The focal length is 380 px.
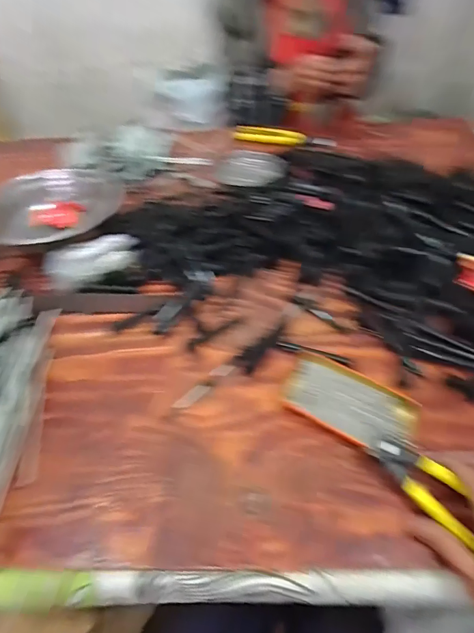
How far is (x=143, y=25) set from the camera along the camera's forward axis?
1.68 meters

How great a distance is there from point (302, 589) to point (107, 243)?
0.53m

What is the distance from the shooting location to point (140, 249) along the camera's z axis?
1.987 ft

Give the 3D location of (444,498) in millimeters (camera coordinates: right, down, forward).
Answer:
(190, 166, 349)

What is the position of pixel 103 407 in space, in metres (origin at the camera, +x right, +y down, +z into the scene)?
(-0.159, 0.109, 0.456)

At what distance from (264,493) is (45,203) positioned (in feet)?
2.11

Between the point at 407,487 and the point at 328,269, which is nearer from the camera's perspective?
the point at 407,487

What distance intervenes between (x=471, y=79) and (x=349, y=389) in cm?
192.4

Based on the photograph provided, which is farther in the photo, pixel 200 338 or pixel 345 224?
pixel 345 224

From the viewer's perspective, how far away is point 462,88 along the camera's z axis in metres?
1.72

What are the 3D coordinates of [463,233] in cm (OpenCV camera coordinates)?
(34.7, -12.7, 58.6)

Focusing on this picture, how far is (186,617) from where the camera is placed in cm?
58.1

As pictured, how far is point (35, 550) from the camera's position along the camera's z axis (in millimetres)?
370

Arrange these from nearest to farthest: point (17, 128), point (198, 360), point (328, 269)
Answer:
point (198, 360)
point (328, 269)
point (17, 128)

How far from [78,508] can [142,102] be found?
1921mm

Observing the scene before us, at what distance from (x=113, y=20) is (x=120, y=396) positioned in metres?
1.82

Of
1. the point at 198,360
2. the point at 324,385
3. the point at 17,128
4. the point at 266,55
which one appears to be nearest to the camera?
the point at 324,385

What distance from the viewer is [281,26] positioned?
1015 mm

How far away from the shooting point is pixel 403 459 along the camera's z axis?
0.38 meters

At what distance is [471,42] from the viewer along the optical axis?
166.3 cm

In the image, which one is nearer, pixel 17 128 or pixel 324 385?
pixel 324 385

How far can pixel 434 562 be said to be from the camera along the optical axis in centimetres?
33.7

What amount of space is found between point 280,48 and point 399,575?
119.4cm
